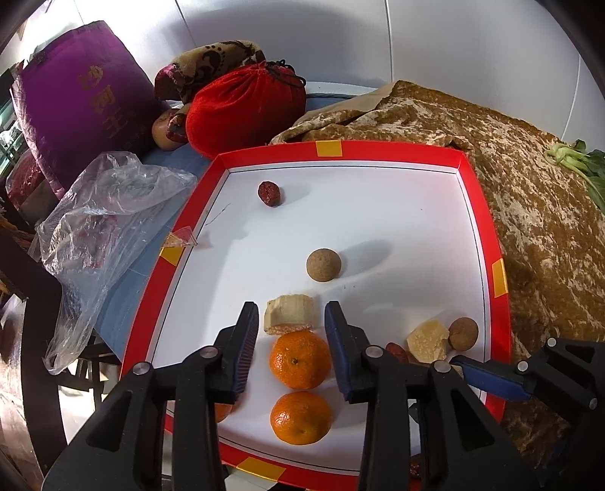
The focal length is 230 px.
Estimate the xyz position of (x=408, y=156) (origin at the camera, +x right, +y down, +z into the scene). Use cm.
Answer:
(11.2, -8.7, 19.0)

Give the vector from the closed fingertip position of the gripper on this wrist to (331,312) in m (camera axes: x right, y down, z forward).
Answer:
(0.019, -0.004, -0.024)

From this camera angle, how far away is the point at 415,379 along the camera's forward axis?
0.209ft

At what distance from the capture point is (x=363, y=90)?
0.308 m

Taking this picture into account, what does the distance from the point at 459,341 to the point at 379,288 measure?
0.066 m

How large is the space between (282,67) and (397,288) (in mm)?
285

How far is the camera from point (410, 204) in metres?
0.176

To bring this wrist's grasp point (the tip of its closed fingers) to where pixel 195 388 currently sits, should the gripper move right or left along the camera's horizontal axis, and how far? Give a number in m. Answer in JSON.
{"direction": "left", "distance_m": 0.029}

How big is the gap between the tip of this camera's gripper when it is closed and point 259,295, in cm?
4.3

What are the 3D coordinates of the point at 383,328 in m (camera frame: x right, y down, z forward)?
(0.059, 0.051, 0.133)

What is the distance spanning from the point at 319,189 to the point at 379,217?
0.202 feet

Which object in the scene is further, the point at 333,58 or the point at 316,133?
the point at 333,58

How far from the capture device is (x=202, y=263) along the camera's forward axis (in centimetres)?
19.5

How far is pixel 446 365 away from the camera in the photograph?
61 mm

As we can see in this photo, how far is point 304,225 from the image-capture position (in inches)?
7.47

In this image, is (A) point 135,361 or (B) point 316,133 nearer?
(A) point 135,361

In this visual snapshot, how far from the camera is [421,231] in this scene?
16.0cm

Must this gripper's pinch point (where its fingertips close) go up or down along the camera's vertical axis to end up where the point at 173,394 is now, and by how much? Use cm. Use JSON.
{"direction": "down", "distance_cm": 1.7}

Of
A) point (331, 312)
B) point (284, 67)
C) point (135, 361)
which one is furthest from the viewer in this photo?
point (284, 67)

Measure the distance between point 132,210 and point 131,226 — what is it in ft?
0.064

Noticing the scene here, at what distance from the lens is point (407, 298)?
13.9 cm

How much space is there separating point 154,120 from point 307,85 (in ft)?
0.954

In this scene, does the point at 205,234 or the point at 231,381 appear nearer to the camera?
the point at 231,381

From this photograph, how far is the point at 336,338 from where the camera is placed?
0.292 ft

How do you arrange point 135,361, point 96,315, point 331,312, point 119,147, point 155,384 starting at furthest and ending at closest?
point 119,147 > point 96,315 > point 135,361 > point 331,312 > point 155,384

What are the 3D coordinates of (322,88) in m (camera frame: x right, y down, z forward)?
(0.053, -0.269, 0.325)

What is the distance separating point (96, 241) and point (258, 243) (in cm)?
22.4
